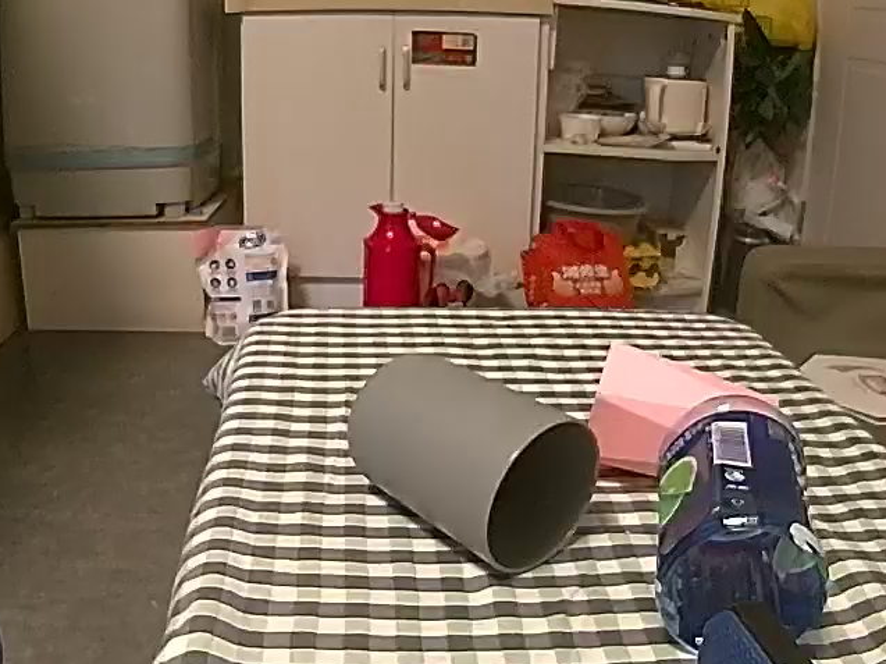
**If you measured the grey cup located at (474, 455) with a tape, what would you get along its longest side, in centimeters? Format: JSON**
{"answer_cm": 11.6}

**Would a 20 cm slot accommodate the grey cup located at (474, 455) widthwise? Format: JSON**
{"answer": true}

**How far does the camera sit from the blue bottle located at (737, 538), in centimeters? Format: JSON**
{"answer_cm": 27.8}

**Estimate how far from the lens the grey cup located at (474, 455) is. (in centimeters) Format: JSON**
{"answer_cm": 34.6}

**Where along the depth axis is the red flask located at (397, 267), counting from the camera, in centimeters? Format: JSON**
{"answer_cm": 170.1}

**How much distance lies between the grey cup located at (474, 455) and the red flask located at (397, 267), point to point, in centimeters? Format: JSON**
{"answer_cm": 137.5}

